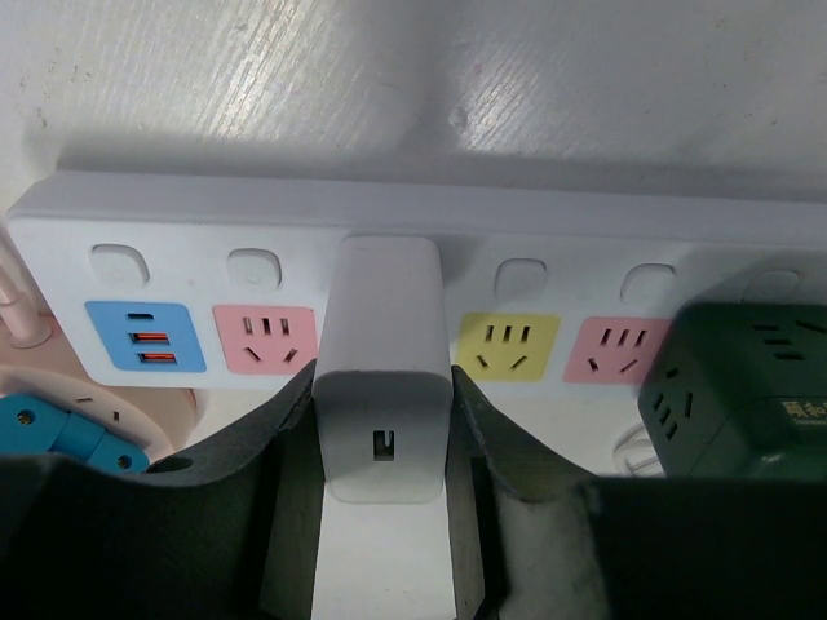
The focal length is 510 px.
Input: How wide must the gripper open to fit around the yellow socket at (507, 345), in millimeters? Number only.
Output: 33
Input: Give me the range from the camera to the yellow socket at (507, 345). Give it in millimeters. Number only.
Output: 179
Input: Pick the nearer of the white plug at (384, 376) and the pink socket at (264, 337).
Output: white plug
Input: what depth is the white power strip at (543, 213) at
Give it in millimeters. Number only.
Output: 155
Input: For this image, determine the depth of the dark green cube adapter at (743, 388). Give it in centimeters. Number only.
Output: 14.0
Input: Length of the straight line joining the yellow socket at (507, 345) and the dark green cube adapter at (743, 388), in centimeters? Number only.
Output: 7.1
